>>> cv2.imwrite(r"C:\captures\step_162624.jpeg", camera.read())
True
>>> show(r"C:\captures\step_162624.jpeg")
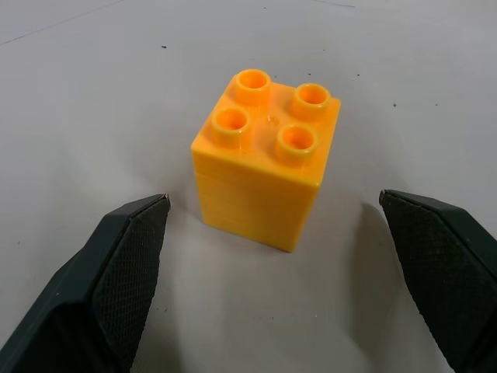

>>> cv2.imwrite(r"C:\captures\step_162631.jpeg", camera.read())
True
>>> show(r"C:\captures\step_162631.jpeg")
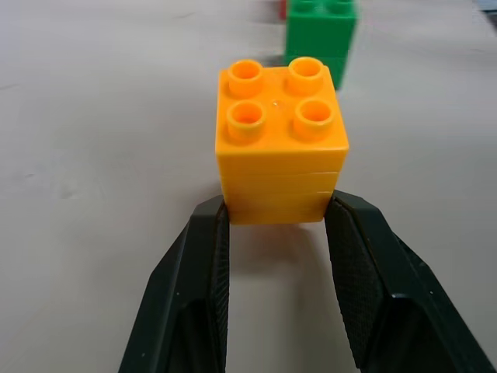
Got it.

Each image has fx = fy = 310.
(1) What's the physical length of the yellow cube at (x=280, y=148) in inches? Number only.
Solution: 2.0
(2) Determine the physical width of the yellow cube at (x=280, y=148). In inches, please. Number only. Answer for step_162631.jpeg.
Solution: 1.3
